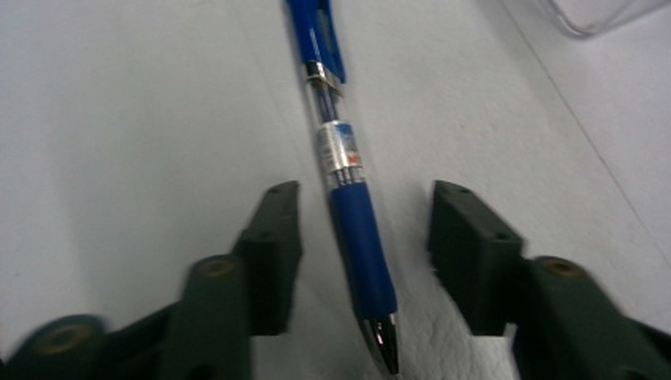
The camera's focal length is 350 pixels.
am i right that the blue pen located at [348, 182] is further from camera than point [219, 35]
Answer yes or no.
no

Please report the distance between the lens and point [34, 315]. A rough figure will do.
~11 centimetres

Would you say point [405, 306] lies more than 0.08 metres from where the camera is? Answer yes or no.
yes

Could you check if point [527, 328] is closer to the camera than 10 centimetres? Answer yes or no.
yes

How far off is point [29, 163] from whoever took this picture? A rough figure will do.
~12 centimetres

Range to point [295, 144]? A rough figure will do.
~12 centimetres

